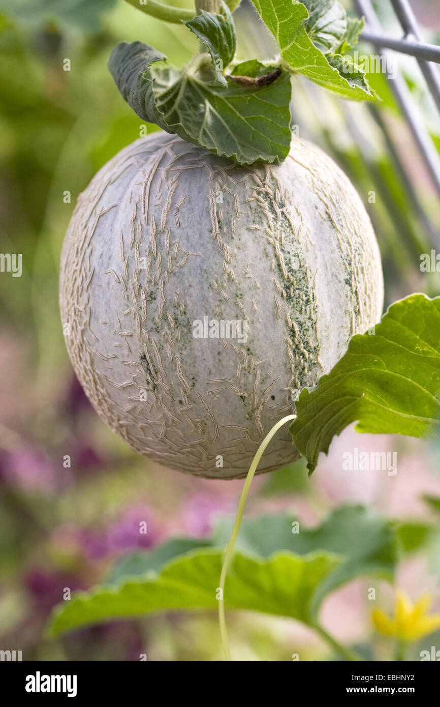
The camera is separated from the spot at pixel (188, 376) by 0.387 metres.
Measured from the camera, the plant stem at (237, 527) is 0.378 metres away.
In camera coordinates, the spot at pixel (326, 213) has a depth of 0.395 metres.
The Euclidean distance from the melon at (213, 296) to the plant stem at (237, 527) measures 0.087 metres.
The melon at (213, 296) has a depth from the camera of 0.378 metres.
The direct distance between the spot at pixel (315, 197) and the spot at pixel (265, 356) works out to 0.066 metres.
